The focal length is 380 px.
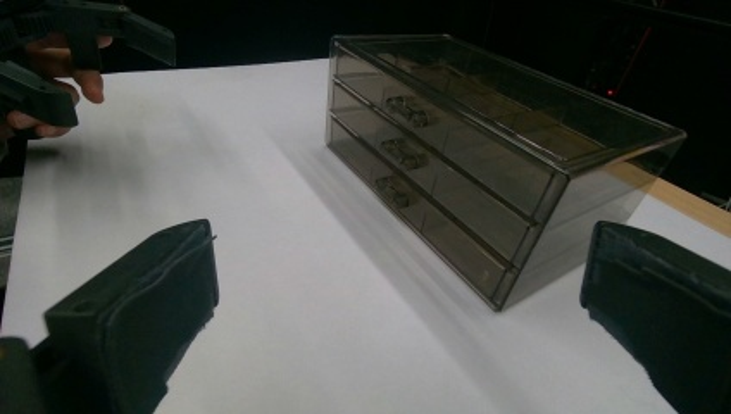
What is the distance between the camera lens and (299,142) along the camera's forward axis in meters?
0.385

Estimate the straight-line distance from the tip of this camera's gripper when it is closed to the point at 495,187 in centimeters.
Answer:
12.2

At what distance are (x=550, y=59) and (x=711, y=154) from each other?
2.358 ft

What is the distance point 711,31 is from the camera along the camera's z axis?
0.904 metres

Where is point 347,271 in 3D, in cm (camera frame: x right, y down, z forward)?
(-1.2, 4.3, 25.0)

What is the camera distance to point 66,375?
0.172 ft

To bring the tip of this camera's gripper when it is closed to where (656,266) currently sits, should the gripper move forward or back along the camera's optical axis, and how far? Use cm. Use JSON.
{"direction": "back", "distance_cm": 4.3}

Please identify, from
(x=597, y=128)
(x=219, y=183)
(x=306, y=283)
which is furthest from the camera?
(x=219, y=183)

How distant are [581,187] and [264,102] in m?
0.370

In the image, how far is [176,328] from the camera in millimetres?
69

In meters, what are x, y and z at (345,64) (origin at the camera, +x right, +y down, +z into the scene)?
(-0.016, -0.120, 0.316)

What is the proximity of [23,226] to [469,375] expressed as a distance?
11.88 inches

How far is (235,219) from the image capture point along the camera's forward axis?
28.0 cm

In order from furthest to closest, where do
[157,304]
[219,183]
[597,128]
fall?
[219,183] > [597,128] > [157,304]

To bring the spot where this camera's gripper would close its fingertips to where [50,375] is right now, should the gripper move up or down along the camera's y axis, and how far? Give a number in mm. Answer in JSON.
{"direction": "down", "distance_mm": 16}

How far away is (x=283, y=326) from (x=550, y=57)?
62.31 inches

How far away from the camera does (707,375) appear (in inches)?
2.40

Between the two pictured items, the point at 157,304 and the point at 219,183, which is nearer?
the point at 157,304

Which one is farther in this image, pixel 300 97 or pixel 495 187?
pixel 300 97

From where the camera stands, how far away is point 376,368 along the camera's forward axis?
197mm

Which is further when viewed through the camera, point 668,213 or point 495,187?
point 668,213

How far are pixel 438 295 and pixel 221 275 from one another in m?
0.139

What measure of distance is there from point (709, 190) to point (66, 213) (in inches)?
77.68

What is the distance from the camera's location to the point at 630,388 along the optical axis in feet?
0.660

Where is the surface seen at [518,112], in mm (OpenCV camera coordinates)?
(130, -79, 316)

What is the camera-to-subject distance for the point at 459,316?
22.9 centimetres

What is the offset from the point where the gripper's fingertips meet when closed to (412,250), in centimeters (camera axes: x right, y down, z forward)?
(2.6, 2.5, 15.9)
